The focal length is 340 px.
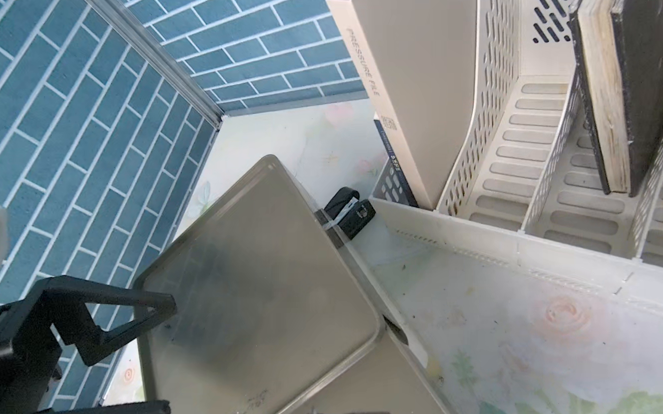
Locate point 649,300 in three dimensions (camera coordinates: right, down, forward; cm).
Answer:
(27.9, 7.8, 31.4)

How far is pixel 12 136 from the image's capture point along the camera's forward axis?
0.519 metres

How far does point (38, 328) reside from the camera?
193 mm

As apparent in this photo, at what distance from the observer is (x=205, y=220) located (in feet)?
1.083

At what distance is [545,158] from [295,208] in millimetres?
331

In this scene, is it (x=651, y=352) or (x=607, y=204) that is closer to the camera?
(x=651, y=352)

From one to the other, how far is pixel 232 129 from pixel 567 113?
619mm

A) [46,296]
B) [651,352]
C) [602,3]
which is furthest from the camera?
[651,352]

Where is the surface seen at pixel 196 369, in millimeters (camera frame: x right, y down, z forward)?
(-110, 124, 258)

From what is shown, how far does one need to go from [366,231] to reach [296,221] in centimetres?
22.9

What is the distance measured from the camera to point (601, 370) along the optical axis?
1.063ft

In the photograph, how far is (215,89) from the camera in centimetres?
78.3

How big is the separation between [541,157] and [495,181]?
0.058m

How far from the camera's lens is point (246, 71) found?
2.317 ft

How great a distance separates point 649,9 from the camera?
0.273 meters

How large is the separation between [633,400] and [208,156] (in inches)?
33.06

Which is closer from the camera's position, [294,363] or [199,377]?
[294,363]

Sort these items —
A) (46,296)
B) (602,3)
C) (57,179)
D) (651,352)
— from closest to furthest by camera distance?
1. (46,296)
2. (602,3)
3. (651,352)
4. (57,179)

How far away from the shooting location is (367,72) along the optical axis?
245 millimetres

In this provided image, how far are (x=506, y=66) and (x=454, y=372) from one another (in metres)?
0.339

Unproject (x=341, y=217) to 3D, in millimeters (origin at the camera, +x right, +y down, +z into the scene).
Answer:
(13, 16, 488)

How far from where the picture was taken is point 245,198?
0.321 metres

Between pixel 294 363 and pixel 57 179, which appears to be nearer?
pixel 294 363
